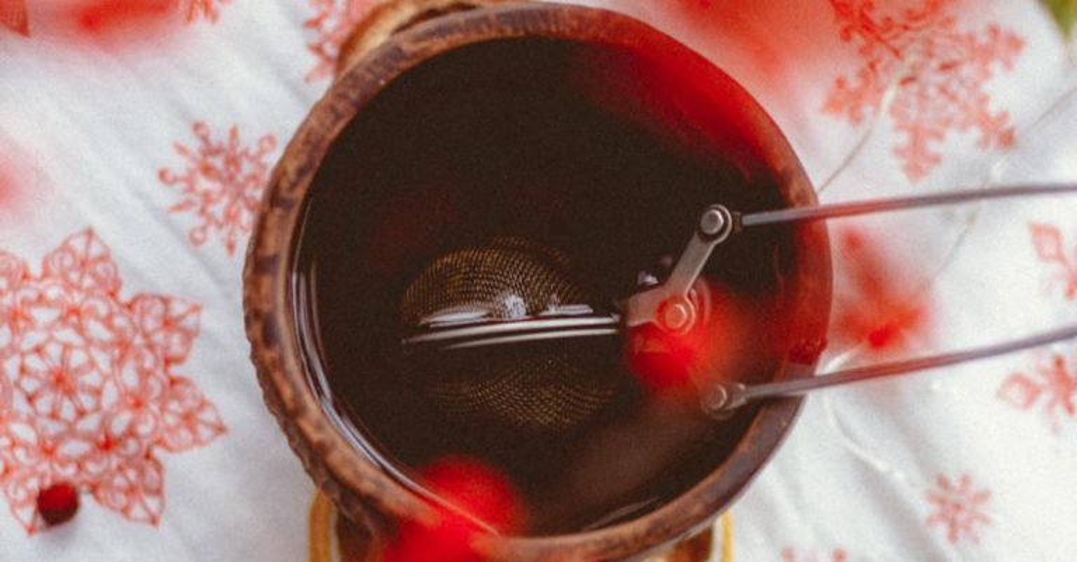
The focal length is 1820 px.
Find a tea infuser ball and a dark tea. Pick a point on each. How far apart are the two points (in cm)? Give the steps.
Tea infuser ball: at (506, 373), depth ≈ 33.4 cm
Dark tea: at (533, 245), depth ≈ 34.9 cm
Offset in the image plane ≈ 2.4 cm
Depth offset = 34.9 − 33.4 = 1.5 cm
Total distance = √(offset in the image plane² + depth offset²) = √(2.4² + 1.5²) = 2.8 cm
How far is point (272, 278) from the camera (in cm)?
30.7
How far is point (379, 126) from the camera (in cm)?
32.6
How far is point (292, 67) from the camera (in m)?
0.394
